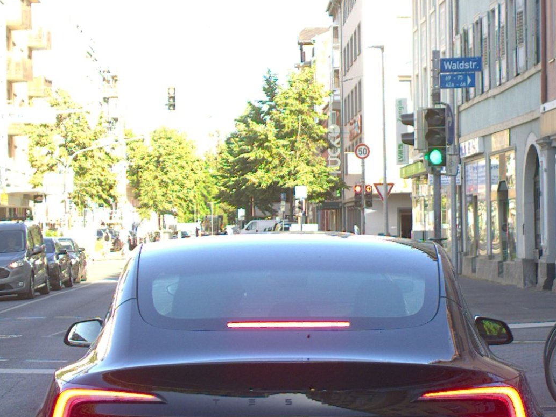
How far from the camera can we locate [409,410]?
5.65m

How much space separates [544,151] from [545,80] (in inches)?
63.1

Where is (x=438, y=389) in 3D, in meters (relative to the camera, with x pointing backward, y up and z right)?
(-5.66, -0.55, 0.49)

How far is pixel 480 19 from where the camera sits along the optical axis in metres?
53.7

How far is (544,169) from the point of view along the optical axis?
140 ft

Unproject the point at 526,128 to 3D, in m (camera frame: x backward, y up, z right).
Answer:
(-44.79, 1.93, 6.02)

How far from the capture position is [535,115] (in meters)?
43.2

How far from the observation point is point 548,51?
138 feet

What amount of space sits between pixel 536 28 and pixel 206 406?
37.6 meters

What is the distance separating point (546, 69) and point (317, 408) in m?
36.8

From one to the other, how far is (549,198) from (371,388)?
124 feet

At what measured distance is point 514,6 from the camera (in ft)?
152

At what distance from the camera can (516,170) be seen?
5428 centimetres

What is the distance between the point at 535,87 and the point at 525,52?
6.28 ft

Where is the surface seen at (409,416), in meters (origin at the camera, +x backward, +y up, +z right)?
(-5.63, -0.63, 0.40)

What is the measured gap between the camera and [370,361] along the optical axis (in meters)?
5.71

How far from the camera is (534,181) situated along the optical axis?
43.8m
